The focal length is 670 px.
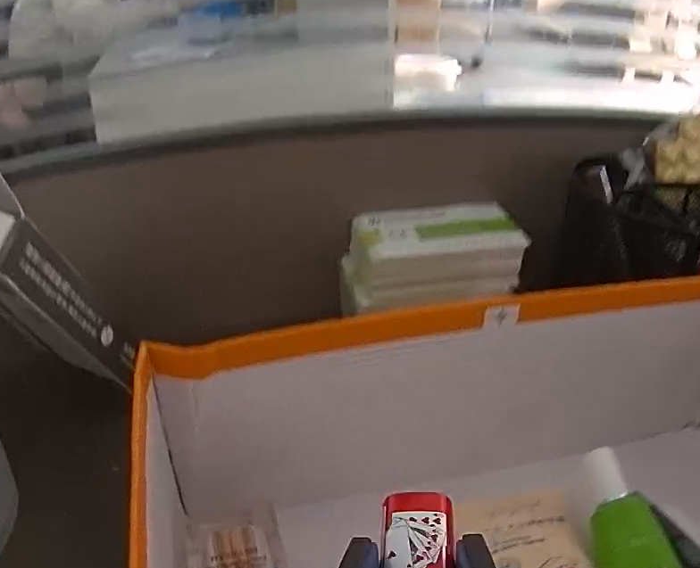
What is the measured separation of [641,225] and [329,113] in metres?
0.187

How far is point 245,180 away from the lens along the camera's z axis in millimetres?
381

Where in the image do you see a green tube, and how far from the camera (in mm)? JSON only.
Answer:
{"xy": [629, 545], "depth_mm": 229}

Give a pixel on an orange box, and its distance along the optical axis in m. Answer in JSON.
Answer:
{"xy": [440, 322], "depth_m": 0.260}

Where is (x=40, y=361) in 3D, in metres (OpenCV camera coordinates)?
(-0.198, 0.043, 0.390)

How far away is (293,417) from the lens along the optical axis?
0.880 ft

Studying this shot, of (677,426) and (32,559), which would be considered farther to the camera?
(677,426)

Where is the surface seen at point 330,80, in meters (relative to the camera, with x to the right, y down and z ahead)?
(-0.013, -0.117, 0.370)

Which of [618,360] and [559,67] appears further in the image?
[559,67]

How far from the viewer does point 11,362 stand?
39.4cm

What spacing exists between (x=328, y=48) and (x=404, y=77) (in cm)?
4.9

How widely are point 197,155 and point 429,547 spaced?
295 millimetres

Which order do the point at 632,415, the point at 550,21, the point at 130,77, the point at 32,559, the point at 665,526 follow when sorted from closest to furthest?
the point at 665,526, the point at 32,559, the point at 632,415, the point at 130,77, the point at 550,21

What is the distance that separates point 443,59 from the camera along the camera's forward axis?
1.233 feet

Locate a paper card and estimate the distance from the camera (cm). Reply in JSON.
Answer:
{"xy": [530, 532], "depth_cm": 25.5}

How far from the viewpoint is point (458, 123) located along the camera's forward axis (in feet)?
1.285

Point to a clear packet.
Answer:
(234,554)

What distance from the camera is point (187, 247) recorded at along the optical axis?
39.3cm

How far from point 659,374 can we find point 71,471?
0.310 m

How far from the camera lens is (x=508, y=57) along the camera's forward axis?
382 millimetres

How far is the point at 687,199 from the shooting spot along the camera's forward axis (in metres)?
0.393
